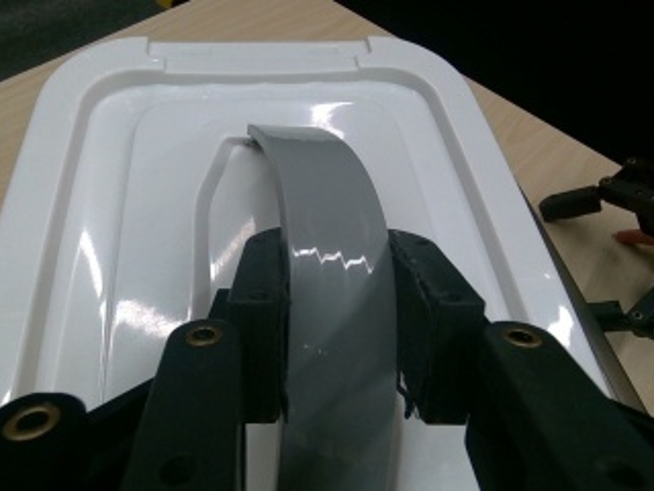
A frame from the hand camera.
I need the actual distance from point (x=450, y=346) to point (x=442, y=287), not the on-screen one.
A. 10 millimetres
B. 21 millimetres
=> A.
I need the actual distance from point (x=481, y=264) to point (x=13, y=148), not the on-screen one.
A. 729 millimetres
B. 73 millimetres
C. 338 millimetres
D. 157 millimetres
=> C.
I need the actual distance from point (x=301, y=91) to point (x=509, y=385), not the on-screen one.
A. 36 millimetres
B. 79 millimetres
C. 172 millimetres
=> C.
